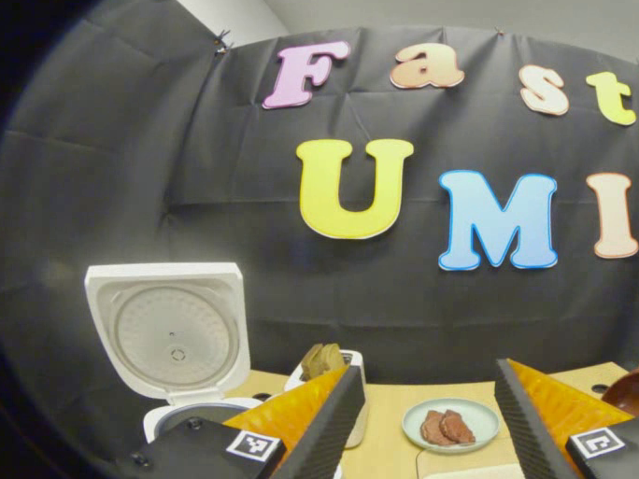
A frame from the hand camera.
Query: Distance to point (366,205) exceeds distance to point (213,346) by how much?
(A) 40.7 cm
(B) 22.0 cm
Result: A
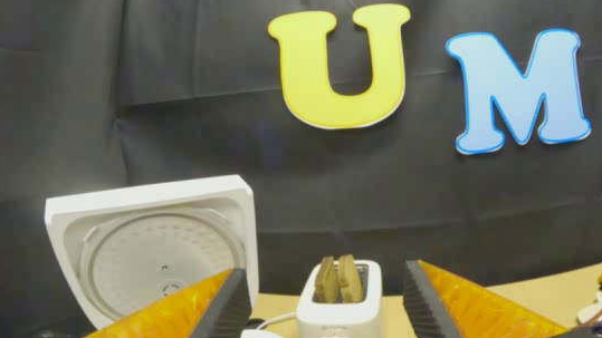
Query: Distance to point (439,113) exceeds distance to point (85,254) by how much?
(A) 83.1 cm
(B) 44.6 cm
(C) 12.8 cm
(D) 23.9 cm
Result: B
